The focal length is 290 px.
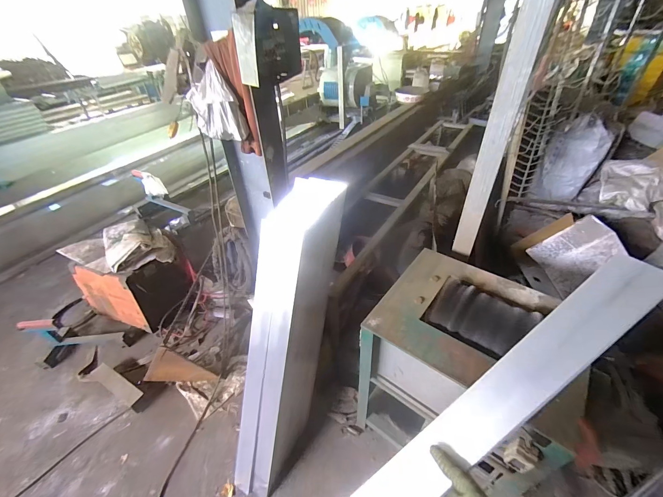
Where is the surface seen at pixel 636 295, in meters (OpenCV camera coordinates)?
(0.462, 0.071, 0.440)

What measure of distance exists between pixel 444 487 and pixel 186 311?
5.405 ft

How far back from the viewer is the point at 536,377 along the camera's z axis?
45.8 centimetres

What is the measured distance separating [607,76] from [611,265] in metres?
1.861

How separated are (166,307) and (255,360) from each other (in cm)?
102.0

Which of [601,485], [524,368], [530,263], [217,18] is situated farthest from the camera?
[530,263]

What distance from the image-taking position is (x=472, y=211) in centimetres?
112.1

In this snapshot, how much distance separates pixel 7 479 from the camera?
4.011 feet

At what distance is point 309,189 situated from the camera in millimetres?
1024

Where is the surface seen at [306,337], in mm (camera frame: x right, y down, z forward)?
(-94, 338, 1104)

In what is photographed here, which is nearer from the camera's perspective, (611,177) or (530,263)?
(530,263)

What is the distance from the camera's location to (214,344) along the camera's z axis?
1.712 m

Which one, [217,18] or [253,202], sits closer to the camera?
[217,18]

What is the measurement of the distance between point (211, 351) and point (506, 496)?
144.1 cm

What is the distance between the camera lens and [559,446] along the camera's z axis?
2.237 feet

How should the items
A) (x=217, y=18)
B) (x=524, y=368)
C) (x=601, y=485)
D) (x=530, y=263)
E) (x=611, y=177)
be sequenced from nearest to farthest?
(x=524, y=368), (x=217, y=18), (x=601, y=485), (x=530, y=263), (x=611, y=177)

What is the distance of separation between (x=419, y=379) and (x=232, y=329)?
1.148 metres

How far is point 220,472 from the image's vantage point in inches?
48.28

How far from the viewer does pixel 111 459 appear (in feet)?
4.196

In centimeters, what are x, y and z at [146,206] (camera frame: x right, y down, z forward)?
(-120.1, -27.2, 188.6)

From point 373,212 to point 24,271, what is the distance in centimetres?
222.7

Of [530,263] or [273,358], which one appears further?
[530,263]

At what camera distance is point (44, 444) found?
131.2cm
